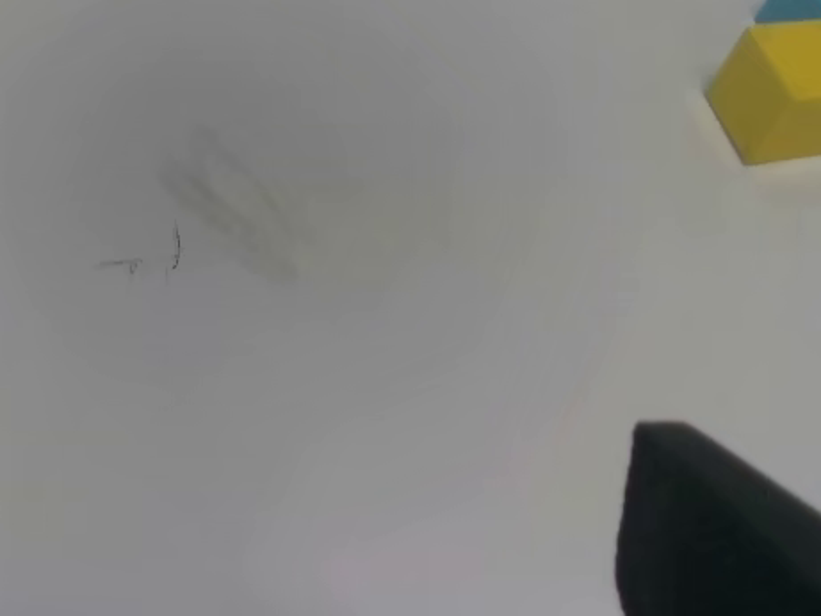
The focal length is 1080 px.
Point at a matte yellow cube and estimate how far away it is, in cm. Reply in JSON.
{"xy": [768, 89], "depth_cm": 42.2}
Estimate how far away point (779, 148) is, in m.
0.435
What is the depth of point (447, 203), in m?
0.417
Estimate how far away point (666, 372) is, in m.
0.381
